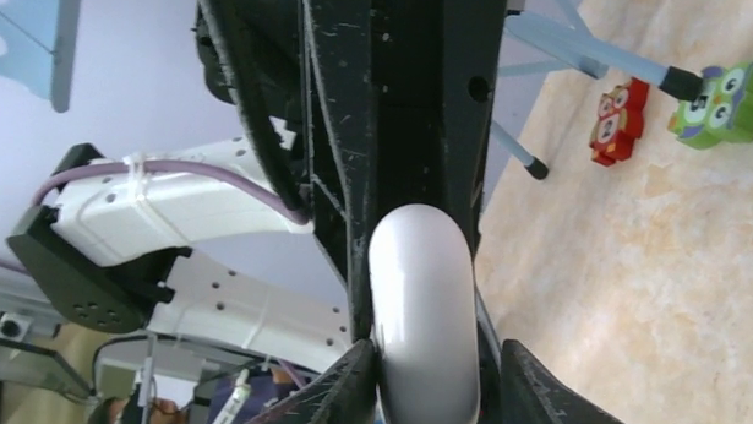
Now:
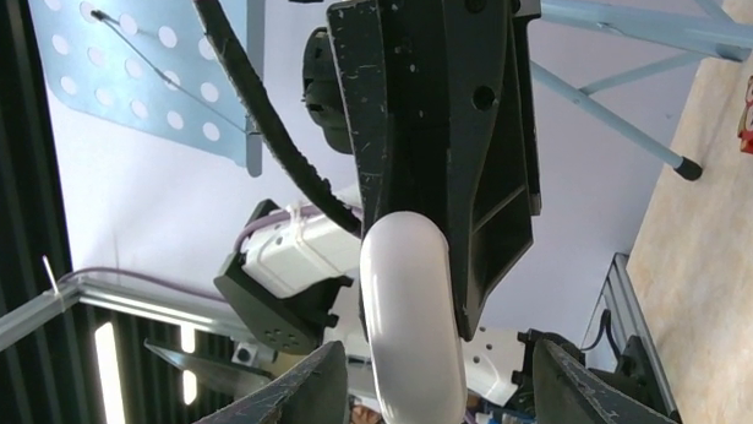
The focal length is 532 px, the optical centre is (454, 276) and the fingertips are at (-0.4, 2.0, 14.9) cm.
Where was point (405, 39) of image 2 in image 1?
[382, 3]
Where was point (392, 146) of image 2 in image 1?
[375, 124]
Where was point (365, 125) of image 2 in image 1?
[343, 94]
